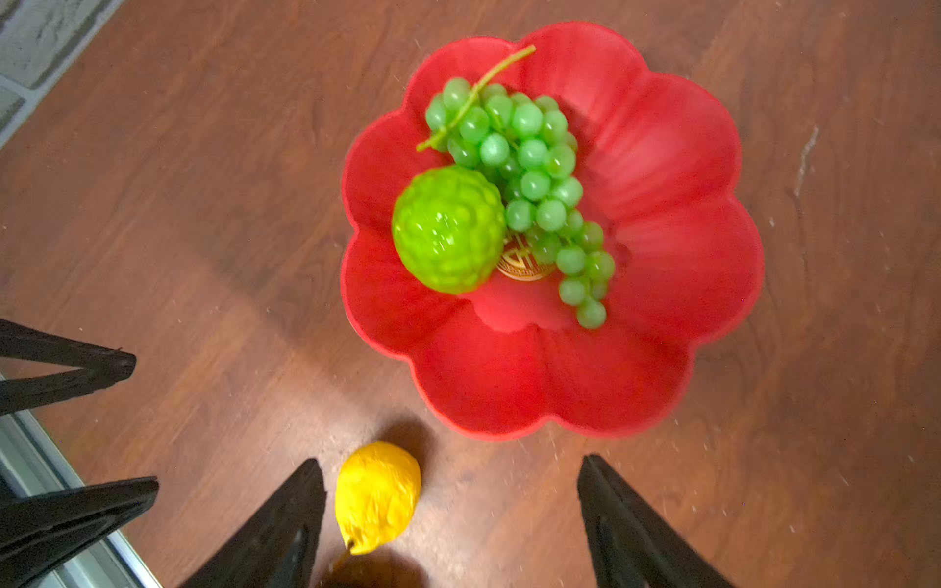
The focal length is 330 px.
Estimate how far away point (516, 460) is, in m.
0.232
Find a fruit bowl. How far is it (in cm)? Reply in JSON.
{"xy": [505, 360], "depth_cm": 23.1}
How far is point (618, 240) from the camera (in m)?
0.243
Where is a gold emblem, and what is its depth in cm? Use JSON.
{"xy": [517, 264], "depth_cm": 25.2}
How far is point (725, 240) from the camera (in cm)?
19.6
